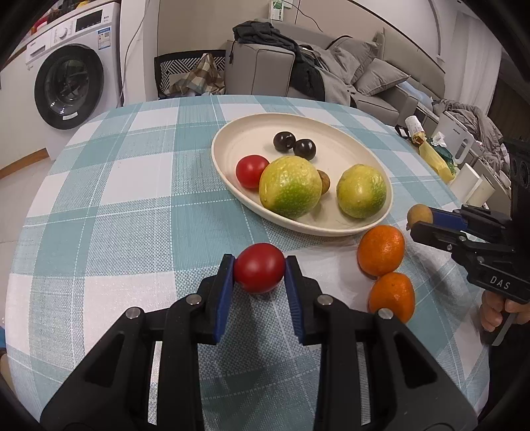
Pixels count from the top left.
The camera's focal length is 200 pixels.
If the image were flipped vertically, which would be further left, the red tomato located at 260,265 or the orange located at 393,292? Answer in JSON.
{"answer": "the red tomato"}
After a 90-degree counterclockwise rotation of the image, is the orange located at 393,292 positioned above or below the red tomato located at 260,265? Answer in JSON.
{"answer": "above"}
